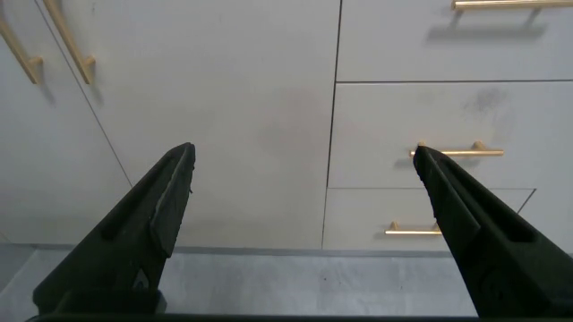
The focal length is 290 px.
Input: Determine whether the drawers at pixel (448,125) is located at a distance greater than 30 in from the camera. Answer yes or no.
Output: No.
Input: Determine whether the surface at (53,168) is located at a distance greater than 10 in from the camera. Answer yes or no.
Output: Yes.
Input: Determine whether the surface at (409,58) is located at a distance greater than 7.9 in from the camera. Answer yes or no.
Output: Yes.
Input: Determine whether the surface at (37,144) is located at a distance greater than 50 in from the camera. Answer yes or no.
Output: No.
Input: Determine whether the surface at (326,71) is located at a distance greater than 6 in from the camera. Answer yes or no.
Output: Yes.
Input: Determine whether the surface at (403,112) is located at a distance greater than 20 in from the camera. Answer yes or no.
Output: No.
